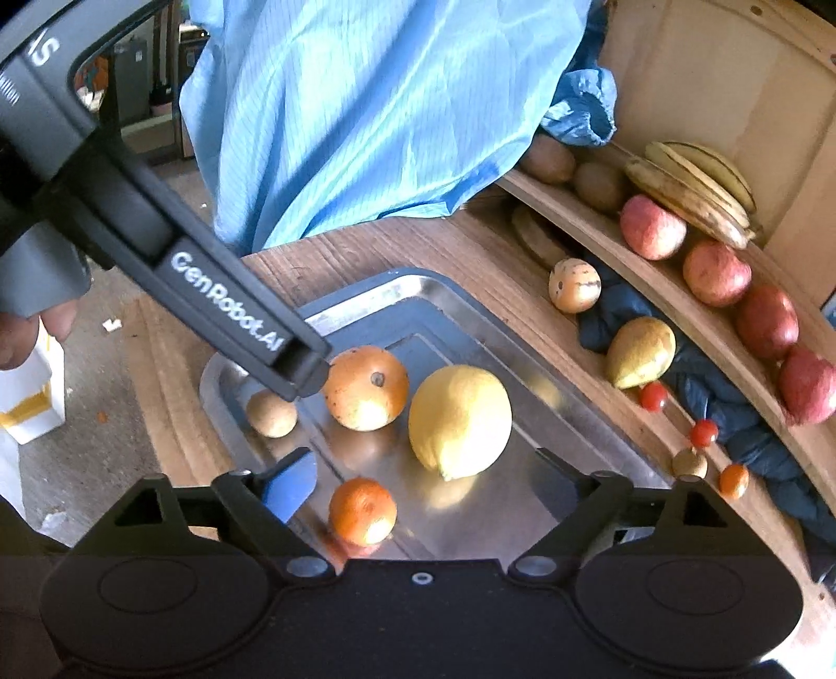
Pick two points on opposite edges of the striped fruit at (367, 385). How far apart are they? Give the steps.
Real size ≈ 4.8 cm
Endpoints: (353, 429), (381, 347)
Apparent size = √((381 − 353)² + (429 − 347)²) = 87 px
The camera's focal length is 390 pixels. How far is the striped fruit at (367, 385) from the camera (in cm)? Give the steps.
Depth = focal length × real size ÷ apparent size = 390 × 4.8 ÷ 87 = 21.5 cm
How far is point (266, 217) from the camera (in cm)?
35.4
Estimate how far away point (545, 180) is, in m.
0.369
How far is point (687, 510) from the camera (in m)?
0.070
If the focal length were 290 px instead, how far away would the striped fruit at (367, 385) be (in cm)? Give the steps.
Depth = focal length × real size ÷ apparent size = 290 × 4.8 ÷ 87 = 16.0 cm
